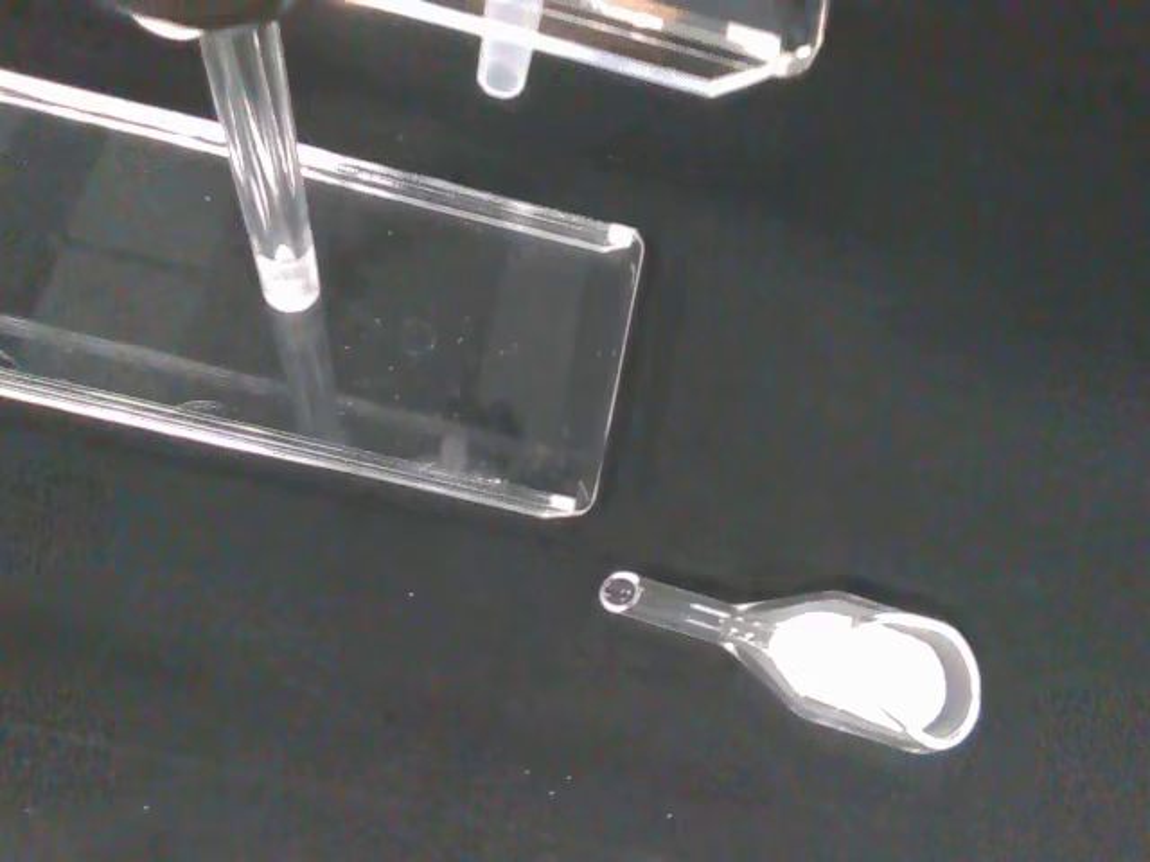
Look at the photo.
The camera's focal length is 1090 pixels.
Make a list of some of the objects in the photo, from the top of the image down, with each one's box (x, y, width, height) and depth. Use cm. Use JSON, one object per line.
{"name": "clear plastic tray", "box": [0, 70, 643, 447], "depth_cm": 32.8}
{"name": "translucent plastic tube", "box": [600, 573, 381, 179], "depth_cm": 30.9}

